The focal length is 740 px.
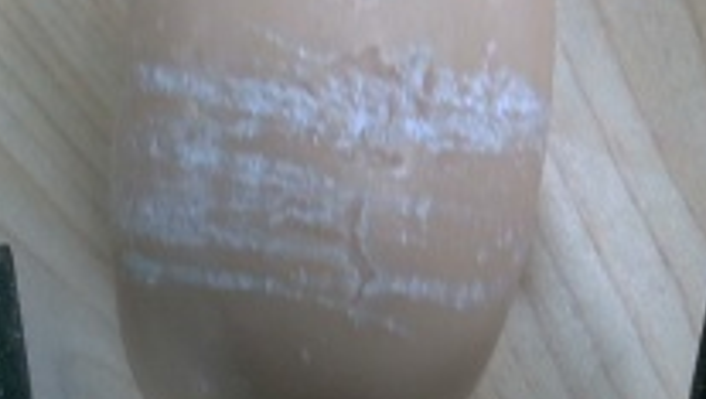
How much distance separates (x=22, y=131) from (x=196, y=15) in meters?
0.041

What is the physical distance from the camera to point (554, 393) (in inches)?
5.06

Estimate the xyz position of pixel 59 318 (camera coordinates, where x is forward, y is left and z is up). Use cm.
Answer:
(11.5, 4.7, -1.9)

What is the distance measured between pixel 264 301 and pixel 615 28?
0.072m

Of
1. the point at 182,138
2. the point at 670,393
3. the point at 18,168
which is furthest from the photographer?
the point at 670,393

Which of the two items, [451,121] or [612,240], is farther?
[612,240]

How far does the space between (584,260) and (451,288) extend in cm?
4.0

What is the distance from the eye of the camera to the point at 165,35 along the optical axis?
0.088 m

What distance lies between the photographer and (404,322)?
95 millimetres

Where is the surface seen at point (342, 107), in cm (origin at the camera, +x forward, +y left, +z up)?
(8.8, 0.1, 1.1)

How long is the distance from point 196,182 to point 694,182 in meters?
0.084

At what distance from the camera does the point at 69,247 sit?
0.113m

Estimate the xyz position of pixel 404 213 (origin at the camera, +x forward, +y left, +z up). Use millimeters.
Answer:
(91, -6, -2)

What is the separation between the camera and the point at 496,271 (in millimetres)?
99

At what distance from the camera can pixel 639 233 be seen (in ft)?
0.414

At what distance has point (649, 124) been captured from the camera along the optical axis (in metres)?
0.124

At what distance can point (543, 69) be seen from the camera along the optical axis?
97 millimetres

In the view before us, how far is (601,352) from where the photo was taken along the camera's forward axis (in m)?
0.129

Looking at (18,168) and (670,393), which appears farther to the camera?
(670,393)

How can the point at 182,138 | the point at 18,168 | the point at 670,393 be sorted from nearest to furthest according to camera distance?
the point at 182,138 → the point at 18,168 → the point at 670,393

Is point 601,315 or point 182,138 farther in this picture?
point 601,315
